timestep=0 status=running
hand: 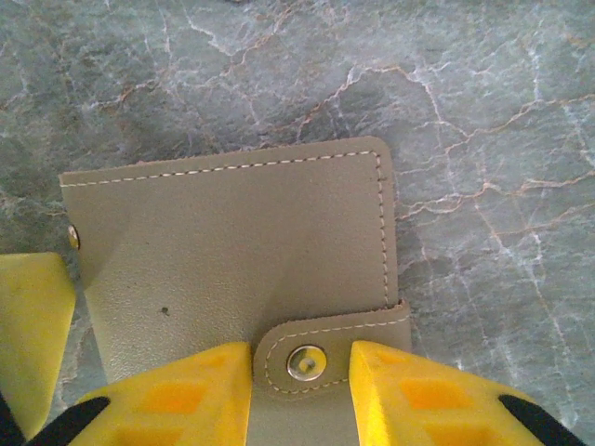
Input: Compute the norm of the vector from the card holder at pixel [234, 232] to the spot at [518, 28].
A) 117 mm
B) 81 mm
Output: B
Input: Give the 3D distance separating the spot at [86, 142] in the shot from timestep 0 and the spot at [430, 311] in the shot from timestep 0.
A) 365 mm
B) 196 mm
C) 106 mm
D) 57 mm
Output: C
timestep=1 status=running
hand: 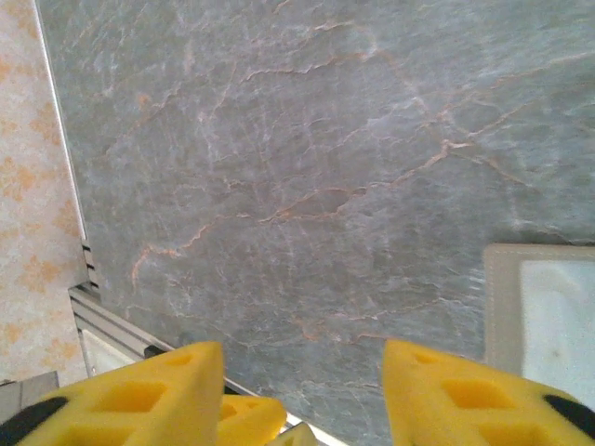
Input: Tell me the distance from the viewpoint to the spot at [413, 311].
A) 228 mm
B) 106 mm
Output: A
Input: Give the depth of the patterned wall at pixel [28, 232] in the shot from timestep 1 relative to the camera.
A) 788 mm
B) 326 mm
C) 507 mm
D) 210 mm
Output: C
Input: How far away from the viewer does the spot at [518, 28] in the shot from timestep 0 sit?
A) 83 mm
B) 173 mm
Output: A
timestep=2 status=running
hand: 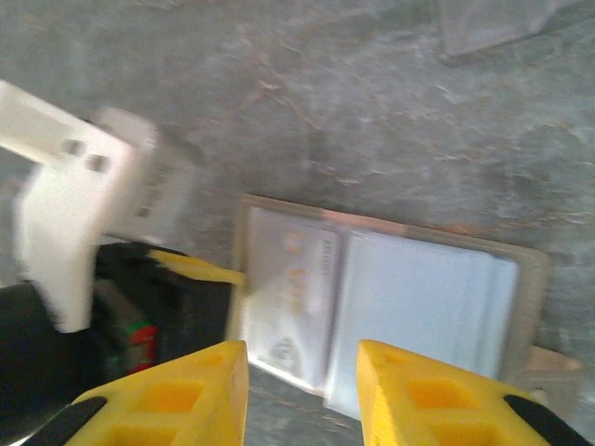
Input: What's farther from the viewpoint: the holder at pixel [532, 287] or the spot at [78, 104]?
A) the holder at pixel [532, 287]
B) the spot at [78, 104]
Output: B
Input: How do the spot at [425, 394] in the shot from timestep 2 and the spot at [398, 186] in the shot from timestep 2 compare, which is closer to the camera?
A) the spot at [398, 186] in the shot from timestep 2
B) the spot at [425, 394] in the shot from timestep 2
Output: B
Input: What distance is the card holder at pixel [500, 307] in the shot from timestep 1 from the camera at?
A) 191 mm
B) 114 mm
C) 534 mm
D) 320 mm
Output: A
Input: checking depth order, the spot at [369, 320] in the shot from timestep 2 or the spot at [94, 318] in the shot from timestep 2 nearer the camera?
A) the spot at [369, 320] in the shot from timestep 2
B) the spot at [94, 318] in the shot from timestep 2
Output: B
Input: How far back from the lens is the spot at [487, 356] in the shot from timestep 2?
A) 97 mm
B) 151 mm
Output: B
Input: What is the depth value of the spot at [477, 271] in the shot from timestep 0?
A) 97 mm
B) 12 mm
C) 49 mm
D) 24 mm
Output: A
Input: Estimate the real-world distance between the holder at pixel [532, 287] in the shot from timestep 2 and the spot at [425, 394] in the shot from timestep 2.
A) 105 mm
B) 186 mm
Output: A
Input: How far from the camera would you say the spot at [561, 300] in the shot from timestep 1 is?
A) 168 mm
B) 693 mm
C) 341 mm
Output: A
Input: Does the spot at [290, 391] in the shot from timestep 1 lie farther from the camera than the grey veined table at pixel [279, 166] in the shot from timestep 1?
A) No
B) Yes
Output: B
